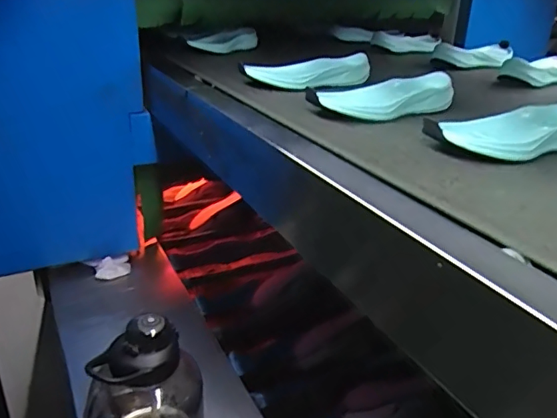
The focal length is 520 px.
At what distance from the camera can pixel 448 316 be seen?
2.232 ft

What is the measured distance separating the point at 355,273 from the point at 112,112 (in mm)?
558

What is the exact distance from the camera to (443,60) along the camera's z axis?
3.411 ft

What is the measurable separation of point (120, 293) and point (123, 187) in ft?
0.841

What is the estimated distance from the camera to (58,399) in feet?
4.106

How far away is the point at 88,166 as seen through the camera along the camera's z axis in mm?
1134

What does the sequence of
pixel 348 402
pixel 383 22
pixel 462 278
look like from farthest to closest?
pixel 383 22, pixel 348 402, pixel 462 278

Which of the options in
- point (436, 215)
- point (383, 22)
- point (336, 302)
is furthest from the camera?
point (383, 22)

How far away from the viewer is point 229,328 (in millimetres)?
1022

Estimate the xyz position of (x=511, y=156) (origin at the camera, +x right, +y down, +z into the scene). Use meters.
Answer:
(0.235, -0.053, 0.529)

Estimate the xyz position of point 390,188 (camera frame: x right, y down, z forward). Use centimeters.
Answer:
(9.7, -1.8, 45.3)

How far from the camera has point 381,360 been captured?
913mm

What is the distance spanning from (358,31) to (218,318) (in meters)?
0.788

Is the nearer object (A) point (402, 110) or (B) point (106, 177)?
(A) point (402, 110)

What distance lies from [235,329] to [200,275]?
0.277 metres

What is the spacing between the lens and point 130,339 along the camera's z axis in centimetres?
57.3

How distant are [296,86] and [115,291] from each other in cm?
56.8

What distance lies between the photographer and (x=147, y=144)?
1.078 meters

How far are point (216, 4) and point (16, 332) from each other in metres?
0.826

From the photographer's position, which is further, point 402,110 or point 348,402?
point 348,402

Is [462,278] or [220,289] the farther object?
[220,289]

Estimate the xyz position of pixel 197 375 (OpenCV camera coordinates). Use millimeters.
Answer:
(-98, 203, 638)

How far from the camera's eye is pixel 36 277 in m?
1.071
